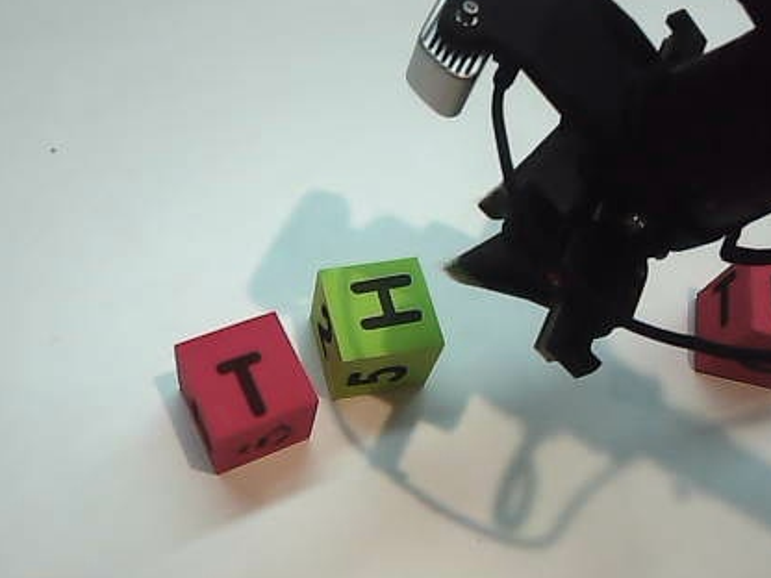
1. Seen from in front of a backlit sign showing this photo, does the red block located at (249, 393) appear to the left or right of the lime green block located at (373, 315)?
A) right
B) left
B) left
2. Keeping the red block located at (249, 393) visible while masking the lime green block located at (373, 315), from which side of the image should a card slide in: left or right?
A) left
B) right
B) right
